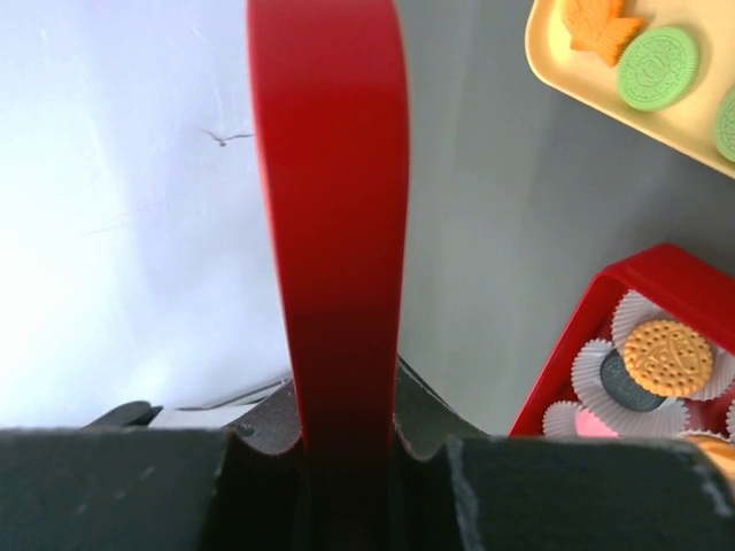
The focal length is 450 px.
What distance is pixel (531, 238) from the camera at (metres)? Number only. 0.381
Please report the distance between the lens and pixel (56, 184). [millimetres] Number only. 614
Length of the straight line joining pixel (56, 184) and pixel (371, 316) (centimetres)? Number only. 71.7
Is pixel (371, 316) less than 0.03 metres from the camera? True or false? False
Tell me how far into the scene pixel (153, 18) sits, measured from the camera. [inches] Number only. 22.8
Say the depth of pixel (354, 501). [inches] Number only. 3.1
